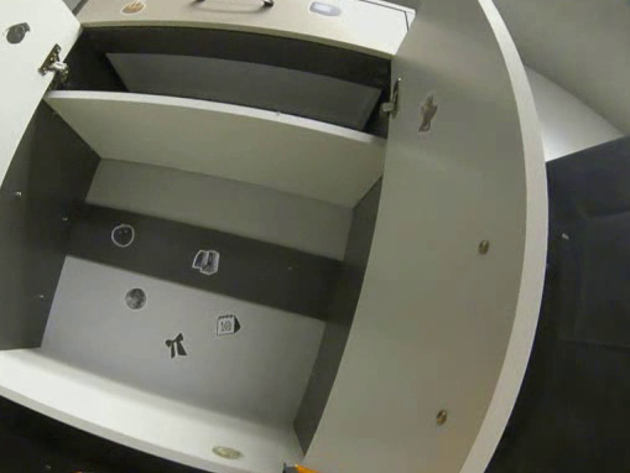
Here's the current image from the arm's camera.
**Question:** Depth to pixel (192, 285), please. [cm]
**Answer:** 62.2 cm

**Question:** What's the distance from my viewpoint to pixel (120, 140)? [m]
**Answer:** 0.576 m

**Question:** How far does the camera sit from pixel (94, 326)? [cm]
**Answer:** 57.5 cm

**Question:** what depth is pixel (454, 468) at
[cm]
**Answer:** 14.8 cm

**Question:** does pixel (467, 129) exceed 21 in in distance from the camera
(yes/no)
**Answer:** No

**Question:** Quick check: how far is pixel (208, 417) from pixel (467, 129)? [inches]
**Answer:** 20.3 in

